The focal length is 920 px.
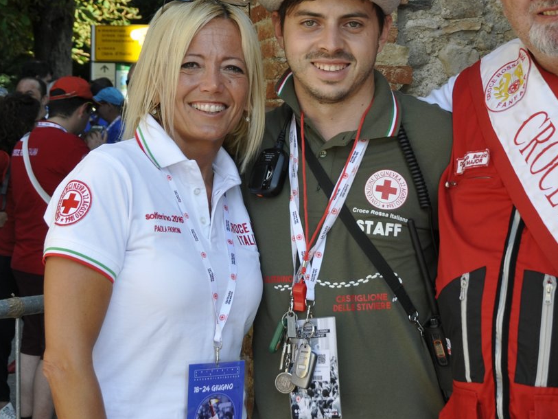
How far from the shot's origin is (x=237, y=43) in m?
2.43

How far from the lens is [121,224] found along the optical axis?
213 centimetres

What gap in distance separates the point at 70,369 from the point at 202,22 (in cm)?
92

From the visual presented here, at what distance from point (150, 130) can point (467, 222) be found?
0.82m

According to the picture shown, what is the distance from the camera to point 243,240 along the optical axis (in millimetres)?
2426

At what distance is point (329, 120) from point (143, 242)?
697 millimetres

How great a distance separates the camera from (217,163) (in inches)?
98.4

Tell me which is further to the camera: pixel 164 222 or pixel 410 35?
pixel 410 35

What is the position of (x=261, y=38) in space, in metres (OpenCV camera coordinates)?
(-0.07, -0.75, 4.04)

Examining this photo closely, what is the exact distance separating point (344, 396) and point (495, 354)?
434 millimetres

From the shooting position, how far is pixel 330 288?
239 centimetres

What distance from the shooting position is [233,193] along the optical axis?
2514mm

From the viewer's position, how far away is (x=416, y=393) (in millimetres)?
2361

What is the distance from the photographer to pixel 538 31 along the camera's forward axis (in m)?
2.26

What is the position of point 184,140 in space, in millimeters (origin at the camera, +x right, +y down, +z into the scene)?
(-239, -177, 2394)

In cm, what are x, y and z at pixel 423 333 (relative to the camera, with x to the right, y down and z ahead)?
(37, 32, 237)

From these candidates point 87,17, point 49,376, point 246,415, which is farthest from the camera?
point 87,17

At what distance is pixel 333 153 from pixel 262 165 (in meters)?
0.20

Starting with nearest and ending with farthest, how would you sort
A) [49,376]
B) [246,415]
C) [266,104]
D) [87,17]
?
[49,376] < [246,415] < [266,104] < [87,17]

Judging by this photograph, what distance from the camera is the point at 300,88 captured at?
8.50 feet

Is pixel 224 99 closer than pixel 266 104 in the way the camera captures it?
Yes

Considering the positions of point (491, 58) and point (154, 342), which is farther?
point (491, 58)

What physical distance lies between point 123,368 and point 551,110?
119 centimetres
